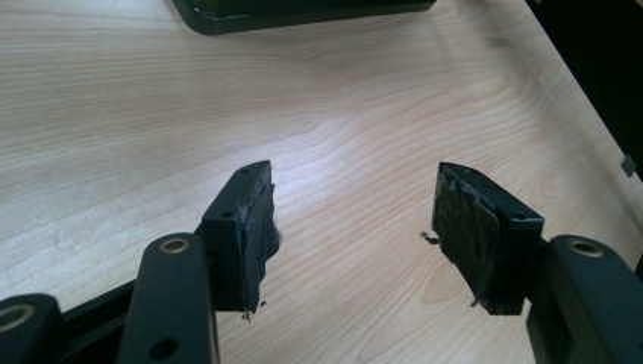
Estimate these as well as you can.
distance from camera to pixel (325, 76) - 23.3cm
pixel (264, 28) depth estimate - 22.0cm
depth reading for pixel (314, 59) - 23.4cm
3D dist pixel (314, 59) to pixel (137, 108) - 12.3cm
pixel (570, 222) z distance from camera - 33.0cm
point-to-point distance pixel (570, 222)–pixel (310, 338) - 31.1cm
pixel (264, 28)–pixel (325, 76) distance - 5.2cm
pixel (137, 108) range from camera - 16.1cm
